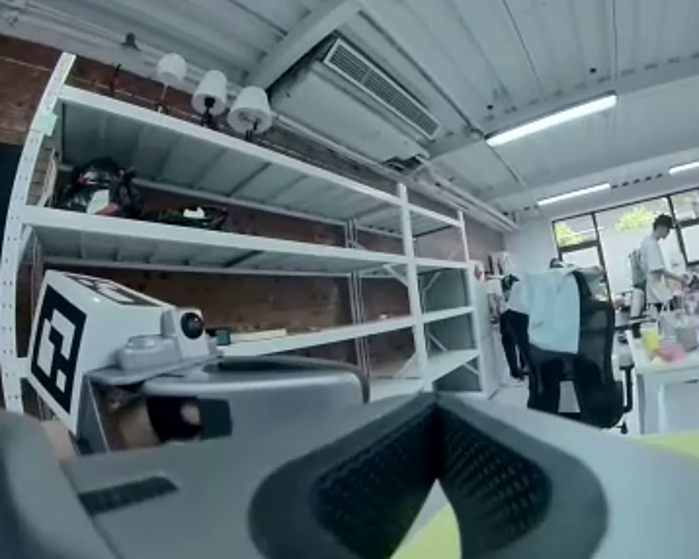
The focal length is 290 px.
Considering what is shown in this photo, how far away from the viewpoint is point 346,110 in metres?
1.977

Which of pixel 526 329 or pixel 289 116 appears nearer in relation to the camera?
pixel 526 329

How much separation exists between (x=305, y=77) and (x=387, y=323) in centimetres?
158.9

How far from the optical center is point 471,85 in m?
2.006

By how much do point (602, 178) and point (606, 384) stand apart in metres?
3.924

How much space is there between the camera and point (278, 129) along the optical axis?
7.033 feet

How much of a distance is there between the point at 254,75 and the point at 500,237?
4.887m

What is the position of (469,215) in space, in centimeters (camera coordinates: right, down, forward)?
(188.7, -102.6, 438.0)

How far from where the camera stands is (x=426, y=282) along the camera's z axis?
9.886ft

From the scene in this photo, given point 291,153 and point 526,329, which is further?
point 291,153

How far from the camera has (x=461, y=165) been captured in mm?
3433

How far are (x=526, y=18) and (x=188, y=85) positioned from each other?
7.377ft

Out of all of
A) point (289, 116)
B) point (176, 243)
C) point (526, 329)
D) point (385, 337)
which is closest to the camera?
point (176, 243)

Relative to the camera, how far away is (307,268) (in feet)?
6.802

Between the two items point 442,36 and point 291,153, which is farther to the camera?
point 291,153

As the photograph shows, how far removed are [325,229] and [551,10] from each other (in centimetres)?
225.6

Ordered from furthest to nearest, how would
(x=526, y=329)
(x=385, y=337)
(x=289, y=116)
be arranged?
(x=385, y=337), (x=289, y=116), (x=526, y=329)

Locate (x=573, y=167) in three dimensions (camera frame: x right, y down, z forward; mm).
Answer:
(3106, -1628, 3201)

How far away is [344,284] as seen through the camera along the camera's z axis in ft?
7.837

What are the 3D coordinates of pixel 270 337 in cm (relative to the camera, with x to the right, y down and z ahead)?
(-32.5, 23.3, 124.4)

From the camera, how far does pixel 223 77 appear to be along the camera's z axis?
4.009ft

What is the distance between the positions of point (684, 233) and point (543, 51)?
4.475 meters

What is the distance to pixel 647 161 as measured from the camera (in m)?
2.460
